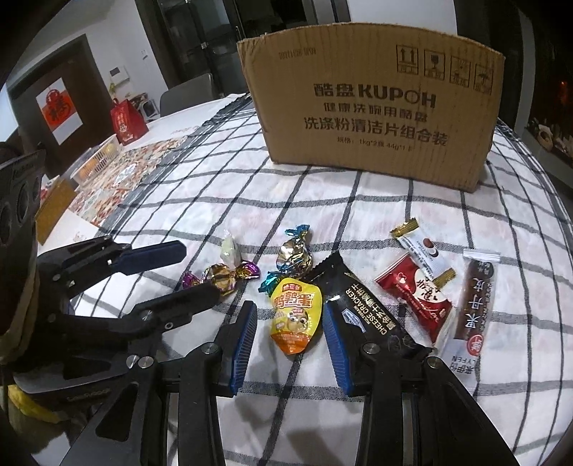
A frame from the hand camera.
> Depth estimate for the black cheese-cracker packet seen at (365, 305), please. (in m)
0.12 metres
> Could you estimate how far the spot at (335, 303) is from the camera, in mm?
116 millimetres
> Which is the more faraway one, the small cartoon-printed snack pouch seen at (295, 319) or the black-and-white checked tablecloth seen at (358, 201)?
the black-and-white checked tablecloth
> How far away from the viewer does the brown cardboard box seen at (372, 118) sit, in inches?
6 inches
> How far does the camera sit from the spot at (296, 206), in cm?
20 centimetres
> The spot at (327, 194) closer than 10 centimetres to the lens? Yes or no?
no
